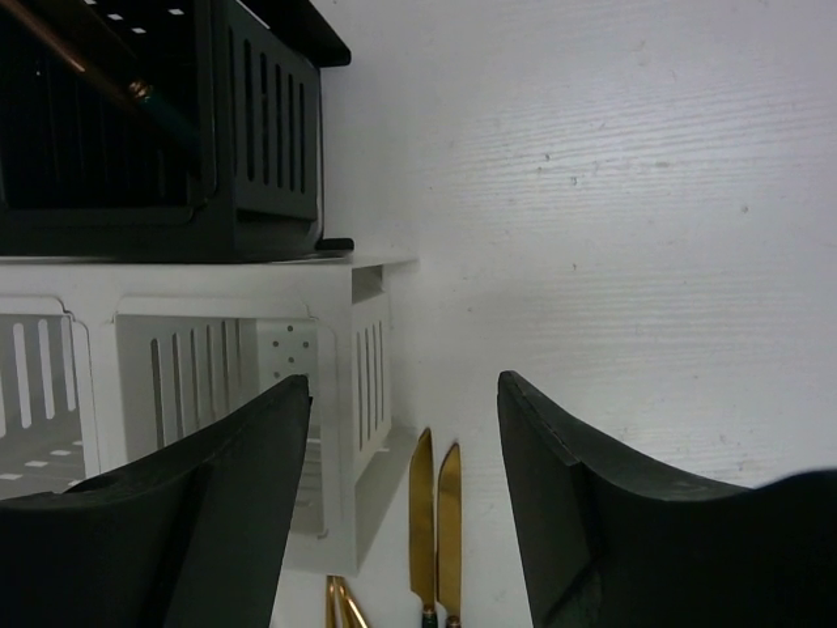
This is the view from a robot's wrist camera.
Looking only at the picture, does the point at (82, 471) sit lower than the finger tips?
Yes.
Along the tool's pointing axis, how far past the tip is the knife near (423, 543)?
1.4 cm forward.
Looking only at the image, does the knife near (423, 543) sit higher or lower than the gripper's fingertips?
Lower.
